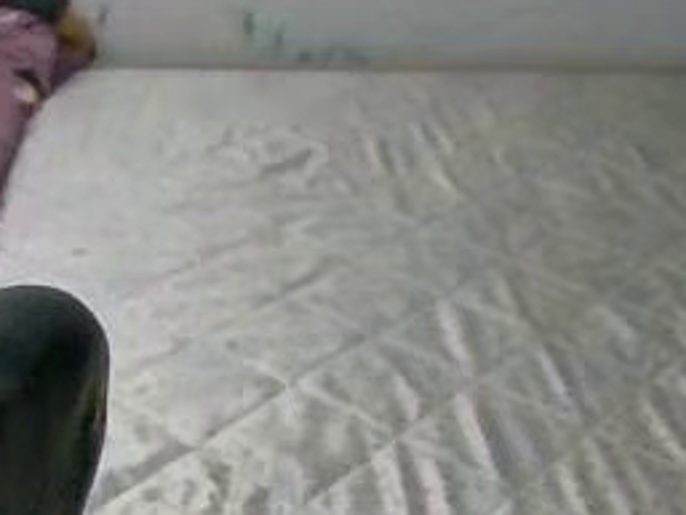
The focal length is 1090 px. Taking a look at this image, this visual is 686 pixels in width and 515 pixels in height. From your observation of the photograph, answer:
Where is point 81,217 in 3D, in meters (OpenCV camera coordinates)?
(-0.239, -0.036, 0.993)

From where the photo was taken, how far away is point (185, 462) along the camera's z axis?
2.309ft

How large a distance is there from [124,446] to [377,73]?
75.4cm

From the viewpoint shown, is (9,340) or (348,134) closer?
(9,340)

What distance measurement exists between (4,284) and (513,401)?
0.425 metres

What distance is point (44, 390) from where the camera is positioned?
85 millimetres

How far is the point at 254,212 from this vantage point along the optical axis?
1.015m

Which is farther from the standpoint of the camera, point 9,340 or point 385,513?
point 385,513

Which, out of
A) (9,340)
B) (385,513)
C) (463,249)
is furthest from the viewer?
(463,249)

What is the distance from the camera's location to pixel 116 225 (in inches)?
38.78

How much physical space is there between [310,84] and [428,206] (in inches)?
13.52

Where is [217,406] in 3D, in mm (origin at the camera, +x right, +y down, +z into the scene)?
(-88, 105, 756)

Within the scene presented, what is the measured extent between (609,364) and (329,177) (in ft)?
1.249

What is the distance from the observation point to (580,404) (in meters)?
0.772

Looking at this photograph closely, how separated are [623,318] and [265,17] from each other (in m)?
0.680

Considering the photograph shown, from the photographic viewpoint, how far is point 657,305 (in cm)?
89.6

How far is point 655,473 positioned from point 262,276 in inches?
14.43

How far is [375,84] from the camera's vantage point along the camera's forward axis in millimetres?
1325

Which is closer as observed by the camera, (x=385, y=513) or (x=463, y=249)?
(x=385, y=513)

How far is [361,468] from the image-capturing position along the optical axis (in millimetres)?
703

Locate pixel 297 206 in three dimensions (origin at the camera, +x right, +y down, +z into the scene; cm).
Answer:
(-4.4, -4.7, 102.9)

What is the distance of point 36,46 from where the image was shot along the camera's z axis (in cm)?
125.1

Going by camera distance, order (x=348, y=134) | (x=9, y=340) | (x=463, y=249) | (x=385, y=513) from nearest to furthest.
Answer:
(x=9, y=340) → (x=385, y=513) → (x=463, y=249) → (x=348, y=134)
